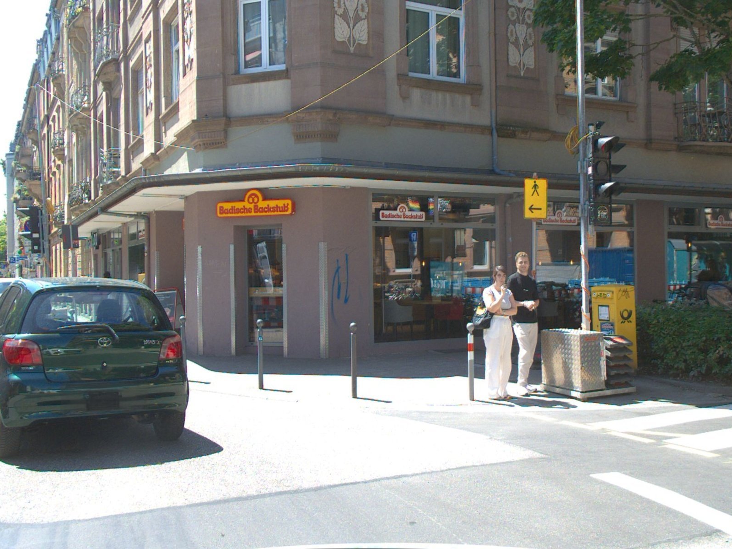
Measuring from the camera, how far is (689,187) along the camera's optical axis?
16.2 meters

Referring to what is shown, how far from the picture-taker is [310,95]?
44.7ft

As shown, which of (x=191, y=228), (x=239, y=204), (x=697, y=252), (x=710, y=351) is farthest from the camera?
(x=697, y=252)

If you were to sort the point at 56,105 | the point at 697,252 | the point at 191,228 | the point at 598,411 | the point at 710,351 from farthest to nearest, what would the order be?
1. the point at 56,105
2. the point at 697,252
3. the point at 191,228
4. the point at 710,351
5. the point at 598,411

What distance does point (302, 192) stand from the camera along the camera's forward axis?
13593mm

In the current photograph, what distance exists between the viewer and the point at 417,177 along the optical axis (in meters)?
13.0

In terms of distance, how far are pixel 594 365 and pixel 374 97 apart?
6.74 m

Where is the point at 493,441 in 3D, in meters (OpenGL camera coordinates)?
(1.20, -1.49, -6.91)

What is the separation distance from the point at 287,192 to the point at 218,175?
5.32 feet

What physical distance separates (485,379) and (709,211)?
40.1ft

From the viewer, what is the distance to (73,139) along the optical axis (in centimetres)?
3594

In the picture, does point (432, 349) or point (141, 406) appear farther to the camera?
point (432, 349)

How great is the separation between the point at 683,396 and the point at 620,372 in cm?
84

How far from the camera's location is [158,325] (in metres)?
6.65

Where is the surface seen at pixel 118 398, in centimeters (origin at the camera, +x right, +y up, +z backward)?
(-205, -98, -613)

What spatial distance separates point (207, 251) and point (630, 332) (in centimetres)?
782

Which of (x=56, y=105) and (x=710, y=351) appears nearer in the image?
(x=710, y=351)

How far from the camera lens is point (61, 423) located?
6.05m

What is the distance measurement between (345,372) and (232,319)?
3.28 meters

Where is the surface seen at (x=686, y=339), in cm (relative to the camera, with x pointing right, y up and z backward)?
(464, -90, -1070)

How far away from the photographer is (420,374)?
1143cm

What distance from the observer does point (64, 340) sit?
6.05m

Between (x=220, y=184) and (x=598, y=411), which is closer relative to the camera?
(x=598, y=411)
